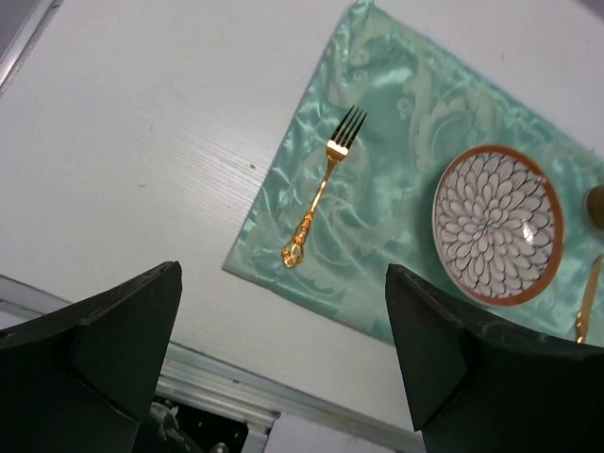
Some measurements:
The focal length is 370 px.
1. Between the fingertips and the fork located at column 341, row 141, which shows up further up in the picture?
the fork located at column 341, row 141
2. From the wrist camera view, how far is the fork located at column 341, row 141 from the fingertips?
329 millimetres
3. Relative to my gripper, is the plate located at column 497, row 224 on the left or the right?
right
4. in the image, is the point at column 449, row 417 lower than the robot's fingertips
yes
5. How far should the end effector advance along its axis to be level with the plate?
239 millimetres
